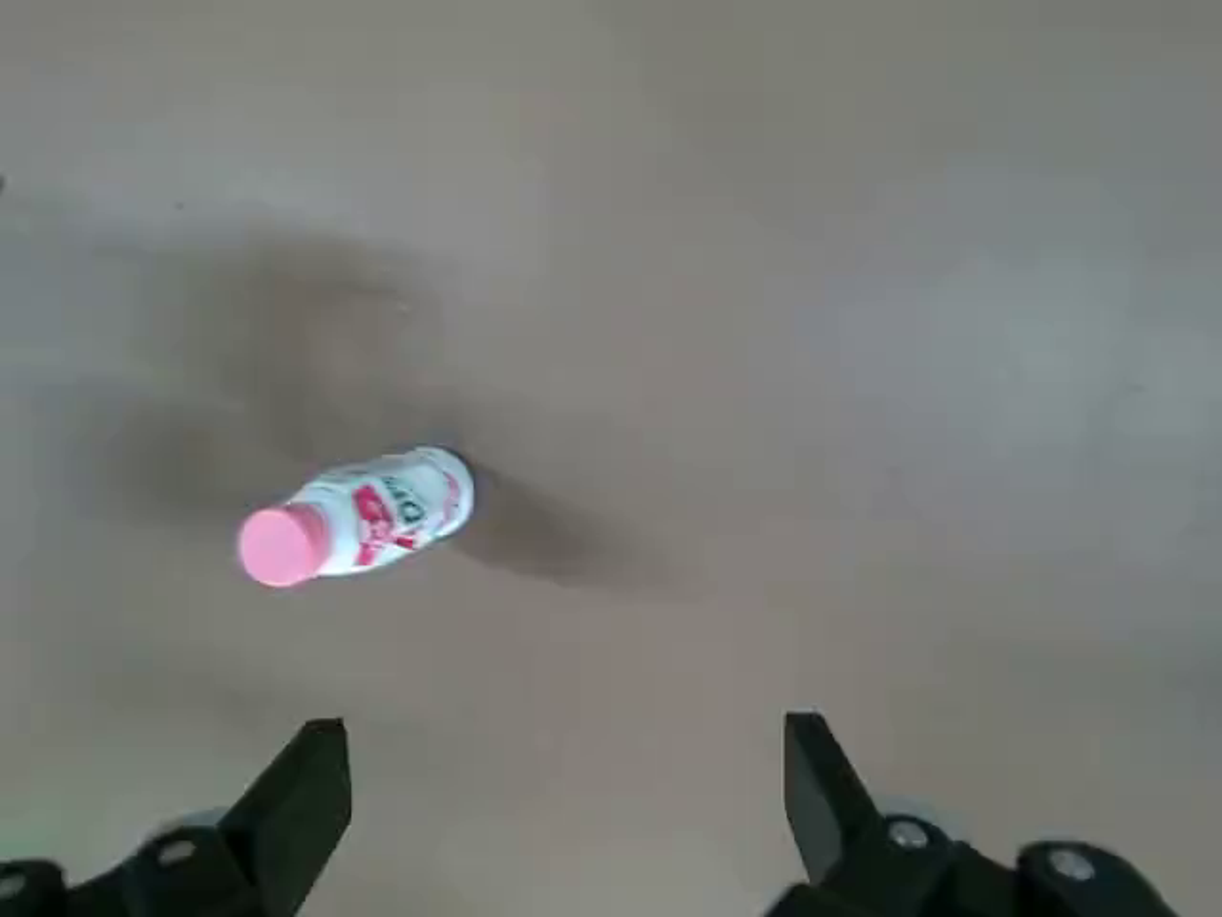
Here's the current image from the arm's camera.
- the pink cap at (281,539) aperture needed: 43 millimetres
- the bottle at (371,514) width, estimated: 60 millimetres
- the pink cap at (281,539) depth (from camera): 354 millimetres
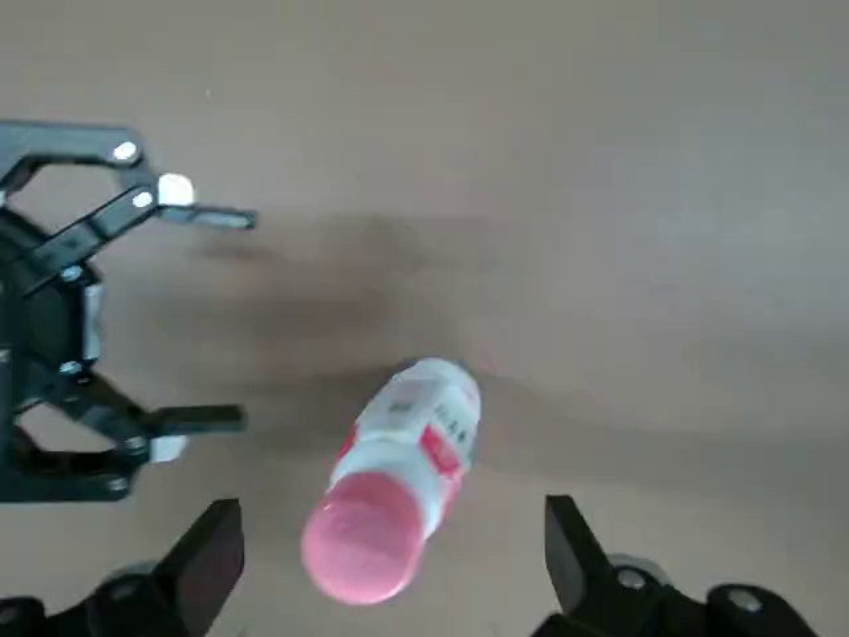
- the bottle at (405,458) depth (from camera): 198 millimetres
